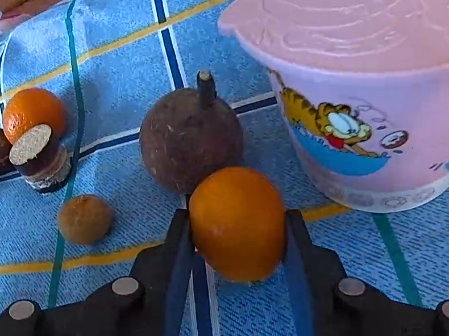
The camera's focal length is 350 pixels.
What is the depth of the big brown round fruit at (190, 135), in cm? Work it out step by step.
Real size ~ 4.7 cm
Endpoints: (144, 165), (233, 110)
Size in pixels = sqrt((233 - 144)**2 + (165 - 110)**2) = 105 px
Depth = focal length * real size / size in pixels = 350 * 4.7 / 105 = 15.7 cm
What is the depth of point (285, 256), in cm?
10.3
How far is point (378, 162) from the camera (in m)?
0.109
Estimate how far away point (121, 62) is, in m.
0.235
